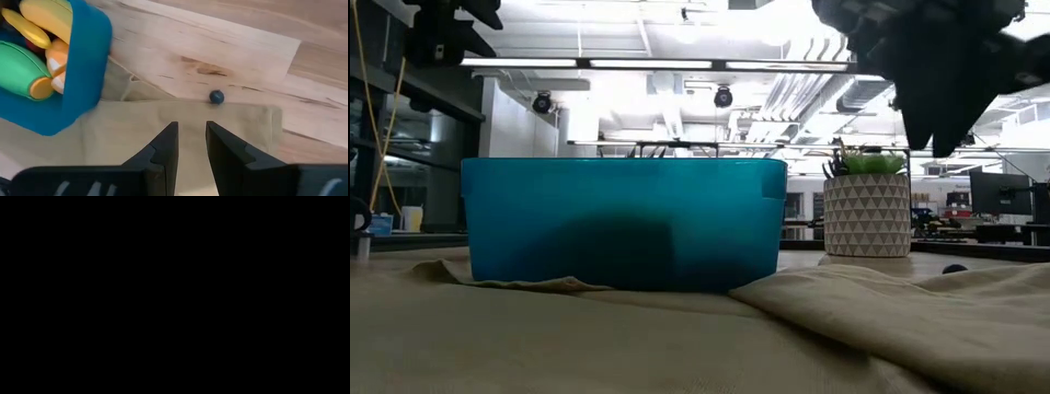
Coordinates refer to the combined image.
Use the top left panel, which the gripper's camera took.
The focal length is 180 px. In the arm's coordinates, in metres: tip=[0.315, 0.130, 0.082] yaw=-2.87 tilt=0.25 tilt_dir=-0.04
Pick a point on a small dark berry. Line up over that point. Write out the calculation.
Small dark berry: pixel (217, 97)
Where the gripper would land: (207, 92)
Gap right in the image ≈ 0.011 m
Gap up in the image ≈ -0.001 m
Image right, in the arm's axes = (cos(yaw), sin(yaw)) = (cos(-2.87), sin(-2.87)) = (-0.963, -0.268)
Image up, in the arm's axes = (-sin(yaw), cos(yaw)) = (0.268, -0.963)
Move = gap right × image right + gap up × image up = 0.011 × (-0.963, -0.268) + (-0.001) × (0.268, -0.963) = (-0.011, -0.002) m
New position = tip + move = (0.315, 0.130) + (-0.011, -0.002) = (0.304, 0.128) m
Length of the move = √((-0.011)² + (-0.002)²) = 0.011 m
Already lined up (within 0.02 m)? 0.011 < 0.02, so yes
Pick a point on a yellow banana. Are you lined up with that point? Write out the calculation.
Yellow banana: pixel (46, 17)
Where the gripper would land: (207, 92)
Gap right in the image ≈ -0.153 m
Gap up in the image ≈ 0.077 m
Image right, in the arm's axes = (cos(yaw), sin(yaw)) = (cos(-2.87), sin(-2.87)) = (-0.963, -0.268)
Image up, in the arm's axes = (-sin(yaw), cos(yaw)) = (0.268, -0.963)
Move = gap right × image right + gap up × image up = -0.153 × (-0.963, -0.268) + 0.077 × (0.268, -0.963) = (0.168, -0.033) m
New position = tip + move = (0.315, 0.130) + (0.168, -0.033) = (0.483, 0.097) m
Length of the move = √(0.168² + (-0.033)²) = 0.171 m
Lined up (within 0.02 m)? 0.171 ≥ 0.02, so no
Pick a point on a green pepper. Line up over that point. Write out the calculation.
Green pepper: pixel (19, 71)
Where the gripper would land: (207, 92)
Gap right in the image ≈ -0.188 m
Gap up in the image ≈ 0.025 m
Image right, in the arm's axes = (cos(yaw), sin(yaw)) = (cos(-2.87), sin(-2.87)) = (-0.963, -0.268)
Image up, in the arm's axes = (-sin(yaw), cos(yaw)) = (0.268, -0.963)
Move = gap right × image right + gap up × image up = -0.188 × (-0.963, -0.268) + 0.025 × (0.268, -0.963) = (0.188, 0.026) m
New position = tip + move = (0.315, 0.130) + (0.188, 0.026) = (0.503, 0.156) m
Length of the move = √(0.188² + 0.026²) = 0.190 m
Already lined up (within 0.02 m)? 0.190 ≥ 0.02, so no
